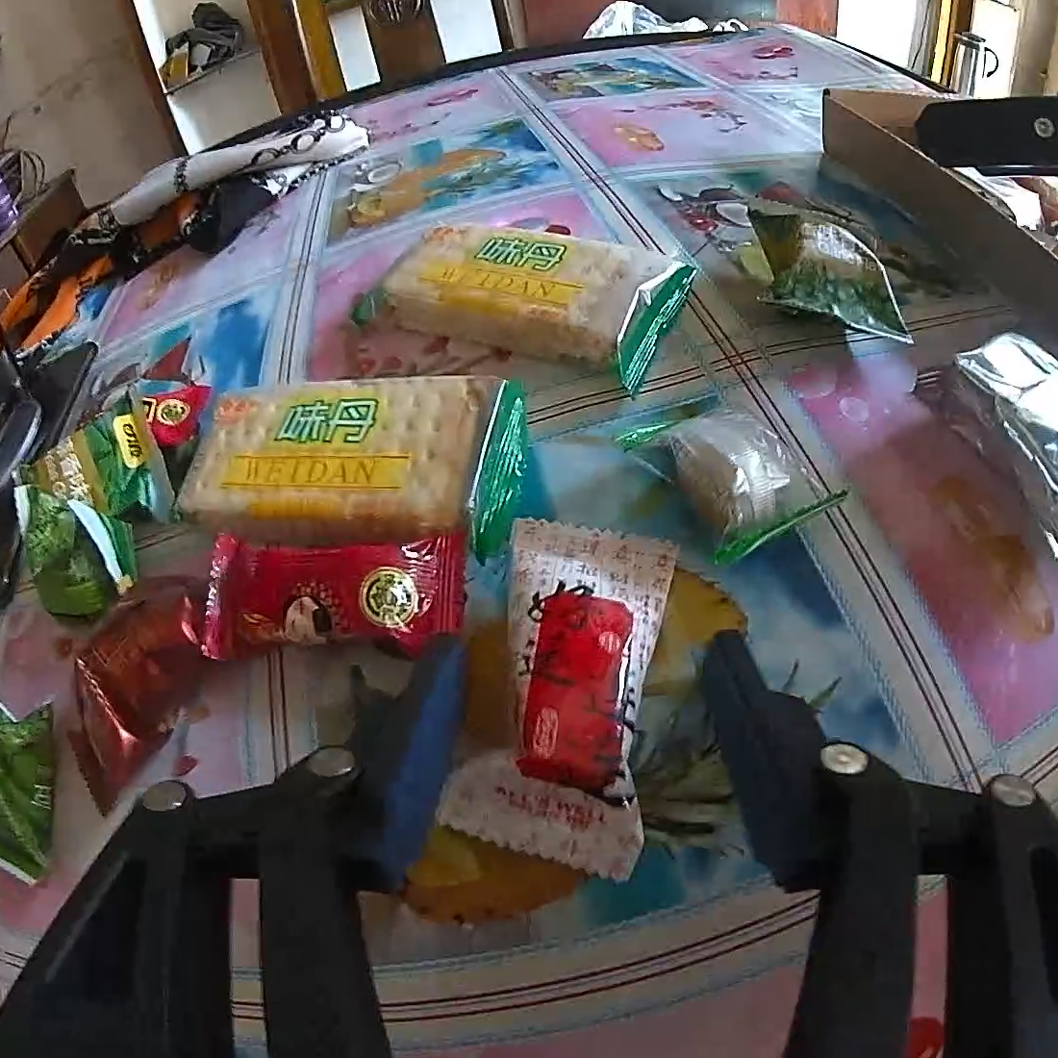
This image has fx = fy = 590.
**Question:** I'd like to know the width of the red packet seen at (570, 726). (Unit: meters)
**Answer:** 0.018 m

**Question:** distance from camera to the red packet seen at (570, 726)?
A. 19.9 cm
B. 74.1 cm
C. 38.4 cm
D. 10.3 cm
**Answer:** D. 10.3 cm

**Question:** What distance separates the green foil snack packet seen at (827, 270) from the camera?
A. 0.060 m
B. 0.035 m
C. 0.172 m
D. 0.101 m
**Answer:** C. 0.172 m

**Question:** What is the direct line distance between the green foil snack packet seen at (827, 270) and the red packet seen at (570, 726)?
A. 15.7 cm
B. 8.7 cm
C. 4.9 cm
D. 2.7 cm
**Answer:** A. 15.7 cm

